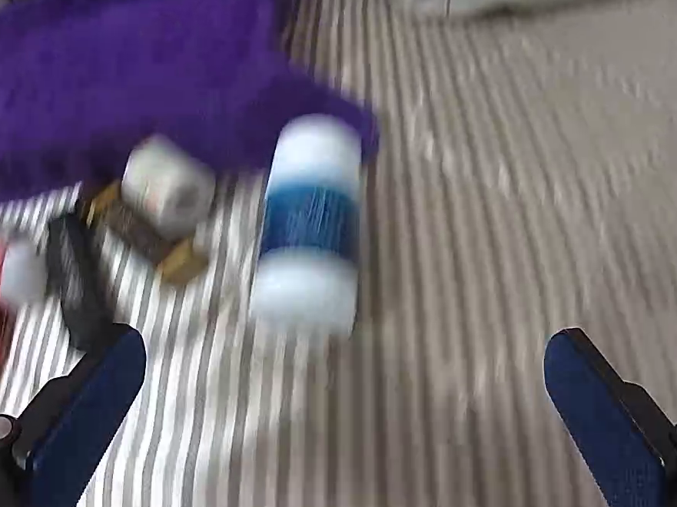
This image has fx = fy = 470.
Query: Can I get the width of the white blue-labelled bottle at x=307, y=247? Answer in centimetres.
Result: 3.3
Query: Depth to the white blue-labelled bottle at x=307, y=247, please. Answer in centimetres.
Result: 15.2
